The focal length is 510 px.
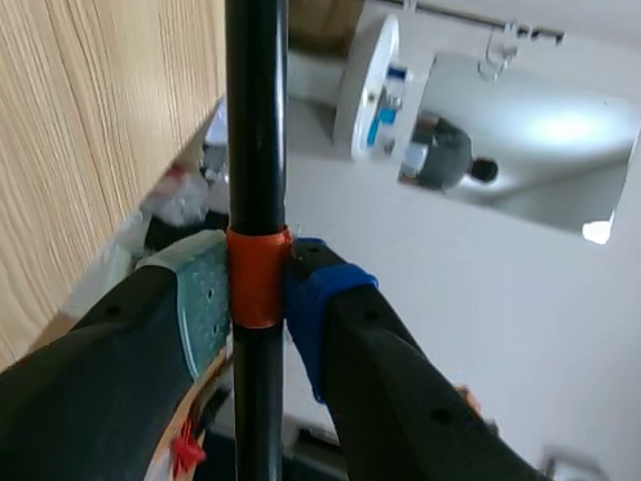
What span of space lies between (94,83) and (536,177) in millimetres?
2238

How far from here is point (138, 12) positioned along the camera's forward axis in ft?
0.871

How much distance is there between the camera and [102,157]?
0.899 ft

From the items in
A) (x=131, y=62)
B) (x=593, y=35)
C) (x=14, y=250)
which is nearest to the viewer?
(x=14, y=250)

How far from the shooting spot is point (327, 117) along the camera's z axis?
2297mm

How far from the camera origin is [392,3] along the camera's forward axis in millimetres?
1464

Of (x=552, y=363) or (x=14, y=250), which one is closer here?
(x=14, y=250)

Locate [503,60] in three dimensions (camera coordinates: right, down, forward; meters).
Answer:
(0.800, -0.790, 2.224)

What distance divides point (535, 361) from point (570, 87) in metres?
1.195

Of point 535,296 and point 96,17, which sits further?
point 535,296

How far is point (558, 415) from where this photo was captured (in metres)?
2.178

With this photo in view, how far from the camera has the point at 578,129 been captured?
7.205 feet

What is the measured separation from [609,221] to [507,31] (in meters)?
1.144

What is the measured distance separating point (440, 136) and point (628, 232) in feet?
2.923

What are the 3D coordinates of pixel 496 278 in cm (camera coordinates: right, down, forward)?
(76.8, 16.6, 222.7)

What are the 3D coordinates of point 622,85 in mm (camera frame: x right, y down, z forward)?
(1290, -661, 2175)

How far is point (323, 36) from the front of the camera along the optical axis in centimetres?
211.3

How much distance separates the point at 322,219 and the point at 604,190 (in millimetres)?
1216

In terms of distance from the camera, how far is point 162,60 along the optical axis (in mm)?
304

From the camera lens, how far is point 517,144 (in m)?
2.227

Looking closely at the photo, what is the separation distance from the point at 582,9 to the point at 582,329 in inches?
51.46

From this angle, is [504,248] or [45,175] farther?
[504,248]

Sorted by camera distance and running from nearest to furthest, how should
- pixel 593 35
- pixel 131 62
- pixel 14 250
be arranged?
1. pixel 14 250
2. pixel 131 62
3. pixel 593 35
